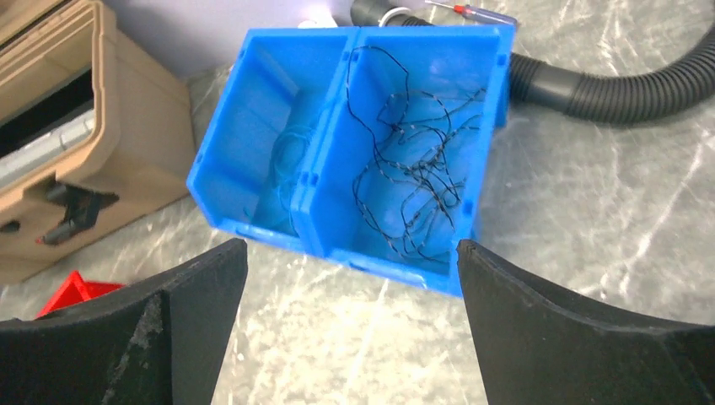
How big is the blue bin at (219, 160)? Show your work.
True size ~ 24.2 cm
Edges: (319, 257), (378, 26)
Size in the image = sqrt((378 - 319)**2 + (257 - 26)**2) = 238 px
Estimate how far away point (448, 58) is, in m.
0.37
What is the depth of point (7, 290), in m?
0.63
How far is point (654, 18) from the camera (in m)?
0.39
